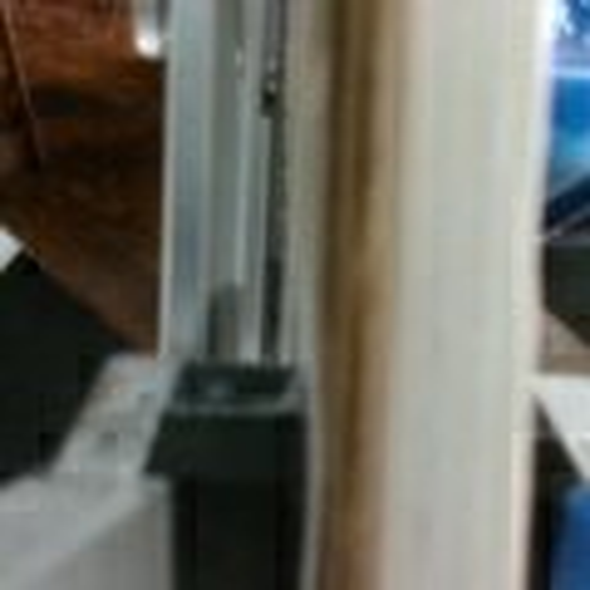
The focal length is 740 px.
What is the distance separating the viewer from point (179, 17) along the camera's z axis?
0.062m

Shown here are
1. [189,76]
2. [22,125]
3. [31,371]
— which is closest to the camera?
[189,76]

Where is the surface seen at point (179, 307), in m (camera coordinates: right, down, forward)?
(-0.012, -0.001, 0.066)

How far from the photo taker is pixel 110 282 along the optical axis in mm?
337

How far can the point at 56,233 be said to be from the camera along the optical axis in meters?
0.336

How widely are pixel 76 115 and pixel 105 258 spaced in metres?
0.072

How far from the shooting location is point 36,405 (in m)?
0.604

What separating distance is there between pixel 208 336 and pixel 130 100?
236mm

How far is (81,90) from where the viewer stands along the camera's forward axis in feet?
0.885

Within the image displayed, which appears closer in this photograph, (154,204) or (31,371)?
(154,204)

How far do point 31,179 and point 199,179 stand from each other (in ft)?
0.991

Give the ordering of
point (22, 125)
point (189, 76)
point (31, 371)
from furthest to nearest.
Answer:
1. point (31, 371)
2. point (22, 125)
3. point (189, 76)

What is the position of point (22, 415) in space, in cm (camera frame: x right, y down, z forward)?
(-23.7, 7.8, 60.2)

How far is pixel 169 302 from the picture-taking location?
0.065m

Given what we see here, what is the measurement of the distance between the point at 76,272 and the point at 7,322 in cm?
31.2

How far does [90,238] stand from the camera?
0.338 meters

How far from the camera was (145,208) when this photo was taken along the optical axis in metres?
0.346

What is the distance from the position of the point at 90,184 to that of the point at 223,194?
0.291 meters

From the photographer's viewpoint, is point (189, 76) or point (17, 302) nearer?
point (189, 76)

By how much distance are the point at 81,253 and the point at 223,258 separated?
0.923 feet

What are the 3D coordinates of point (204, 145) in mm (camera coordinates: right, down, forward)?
(-10, -15, 64)

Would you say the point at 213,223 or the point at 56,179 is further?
the point at 56,179

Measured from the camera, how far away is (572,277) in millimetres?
486
